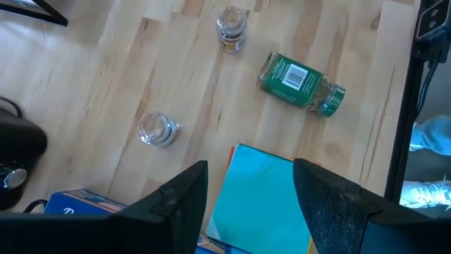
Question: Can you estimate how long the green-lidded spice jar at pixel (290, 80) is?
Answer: 0.11 meters

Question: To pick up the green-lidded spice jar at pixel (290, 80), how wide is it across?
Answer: 0.05 meters

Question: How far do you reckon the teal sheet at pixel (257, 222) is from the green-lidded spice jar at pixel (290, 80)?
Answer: 0.19 meters

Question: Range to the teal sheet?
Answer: 0.29 meters

